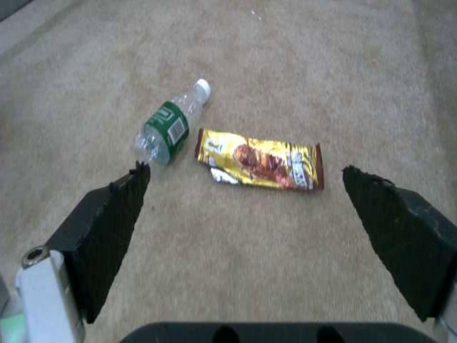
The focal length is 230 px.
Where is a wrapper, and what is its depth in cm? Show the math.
Position in the image: (259, 160)
Endpoints: (195, 153), (323, 170)
Size in pixels = sqrt((323 - 195)^2 + (170 - 153)^2) = 129 px
Actual size ≈ 20.8 cm
Distance from the camera = focal length * actual size / size in pixels = 230 * 20.8 / 129 = 37.1 cm
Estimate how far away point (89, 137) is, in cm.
43.9
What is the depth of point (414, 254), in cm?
8.1
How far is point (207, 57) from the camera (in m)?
0.560
